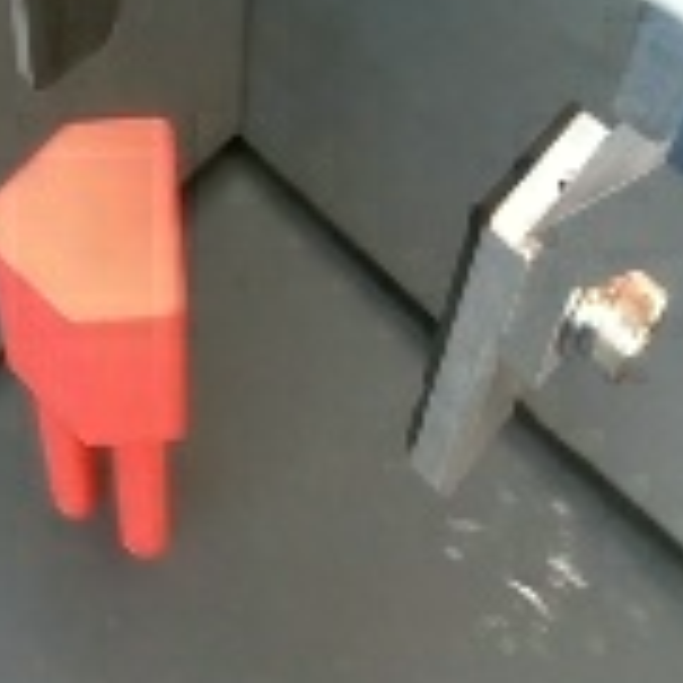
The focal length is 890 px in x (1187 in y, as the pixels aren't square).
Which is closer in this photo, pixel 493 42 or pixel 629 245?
pixel 629 245

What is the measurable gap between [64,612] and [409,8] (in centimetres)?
20.7

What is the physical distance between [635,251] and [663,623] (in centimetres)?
22.2

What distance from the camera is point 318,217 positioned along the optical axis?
0.366 metres

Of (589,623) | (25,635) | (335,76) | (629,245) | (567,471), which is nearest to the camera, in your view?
(629,245)

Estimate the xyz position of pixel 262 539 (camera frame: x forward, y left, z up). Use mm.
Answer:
(294, 27, -49)

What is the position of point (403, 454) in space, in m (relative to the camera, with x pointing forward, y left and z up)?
(0.318, -0.020, -0.030)

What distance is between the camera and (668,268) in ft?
1.011

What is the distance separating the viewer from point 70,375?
8.44 inches

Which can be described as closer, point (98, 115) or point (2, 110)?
point (2, 110)

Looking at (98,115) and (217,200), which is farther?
(217,200)

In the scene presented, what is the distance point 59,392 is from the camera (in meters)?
0.222

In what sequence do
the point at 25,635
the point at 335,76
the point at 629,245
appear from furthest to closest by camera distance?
the point at 335,76 → the point at 25,635 → the point at 629,245

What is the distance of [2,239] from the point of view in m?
0.209

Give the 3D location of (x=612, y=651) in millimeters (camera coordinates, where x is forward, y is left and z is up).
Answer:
(294, -83, -74)

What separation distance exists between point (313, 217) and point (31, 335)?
167 mm

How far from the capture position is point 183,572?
0.930 ft

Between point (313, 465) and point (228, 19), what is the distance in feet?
0.484

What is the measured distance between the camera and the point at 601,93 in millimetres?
318

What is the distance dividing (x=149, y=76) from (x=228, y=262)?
6.3 cm

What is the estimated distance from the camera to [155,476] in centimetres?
26.1

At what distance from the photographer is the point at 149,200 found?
22.2cm

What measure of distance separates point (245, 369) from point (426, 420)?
0.200m
